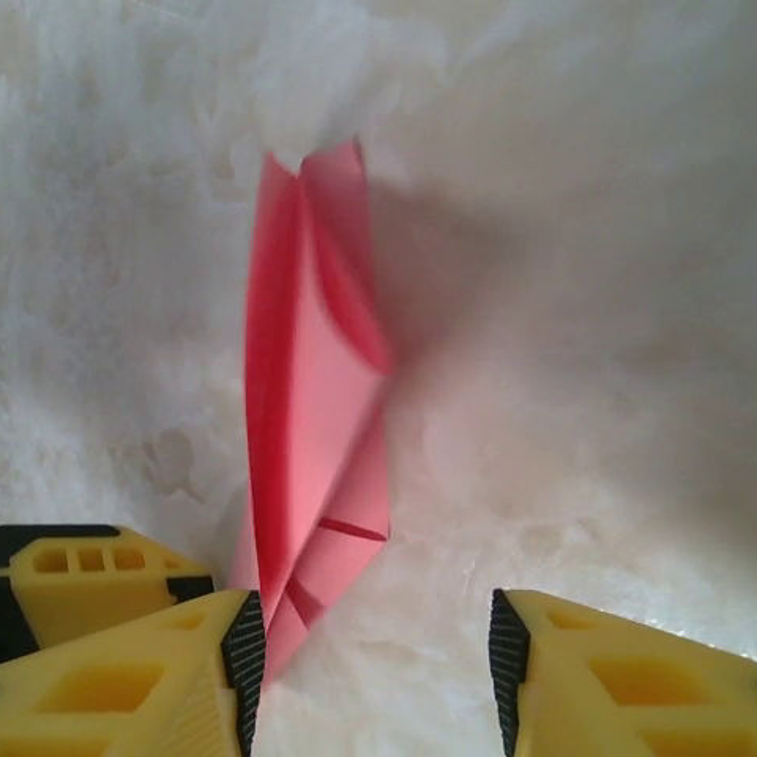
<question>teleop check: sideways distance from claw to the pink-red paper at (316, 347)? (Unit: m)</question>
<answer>0.015 meters left, more or less.</answer>
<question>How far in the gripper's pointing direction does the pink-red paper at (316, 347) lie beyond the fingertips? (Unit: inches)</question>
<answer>About 3.1 inches, forward only.</answer>
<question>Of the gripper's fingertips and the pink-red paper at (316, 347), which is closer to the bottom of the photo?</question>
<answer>The gripper's fingertips are nearer the bottom of the photo than the pink-red paper at (316, 347).</answer>
